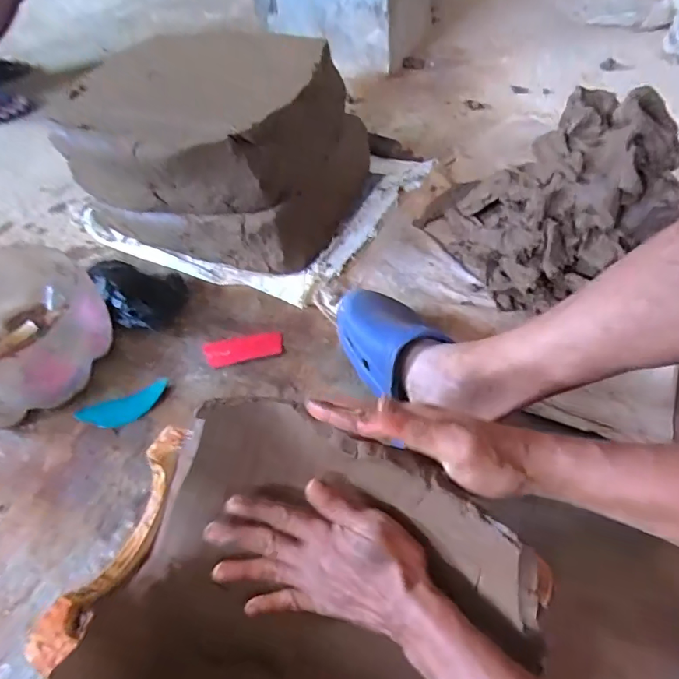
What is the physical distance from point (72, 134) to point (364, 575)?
2.302 feet

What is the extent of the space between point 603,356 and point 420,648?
0.278 metres

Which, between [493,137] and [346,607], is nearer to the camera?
[346,607]

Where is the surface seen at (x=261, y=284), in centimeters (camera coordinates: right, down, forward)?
(-12.4, -8.7, 77.3)

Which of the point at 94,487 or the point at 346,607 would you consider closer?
the point at 346,607

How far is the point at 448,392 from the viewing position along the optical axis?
497 millimetres

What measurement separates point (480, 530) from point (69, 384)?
1.685 feet

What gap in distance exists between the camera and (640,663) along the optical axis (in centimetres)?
42.8

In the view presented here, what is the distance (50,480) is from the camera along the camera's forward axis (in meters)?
0.585

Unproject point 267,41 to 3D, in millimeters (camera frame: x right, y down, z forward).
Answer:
(-116, -479, 785)

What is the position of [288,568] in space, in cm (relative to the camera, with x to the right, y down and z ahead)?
(-4.4, 19.6, 41.7)

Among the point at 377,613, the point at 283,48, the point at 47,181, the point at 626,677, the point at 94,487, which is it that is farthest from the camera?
the point at 47,181

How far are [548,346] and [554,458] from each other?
0.137 meters

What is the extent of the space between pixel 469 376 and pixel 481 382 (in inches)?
0.54

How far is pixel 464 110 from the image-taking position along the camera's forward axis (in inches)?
43.38

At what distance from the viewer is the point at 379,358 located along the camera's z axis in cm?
56.7

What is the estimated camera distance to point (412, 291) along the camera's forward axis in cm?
74.0

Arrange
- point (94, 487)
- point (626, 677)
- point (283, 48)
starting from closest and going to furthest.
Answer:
1. point (626, 677)
2. point (94, 487)
3. point (283, 48)

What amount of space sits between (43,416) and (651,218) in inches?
31.50

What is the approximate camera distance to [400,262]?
781 millimetres

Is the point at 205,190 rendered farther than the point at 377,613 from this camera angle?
Yes

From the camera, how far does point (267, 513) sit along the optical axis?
15.95 inches

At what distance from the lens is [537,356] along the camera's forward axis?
1.472ft
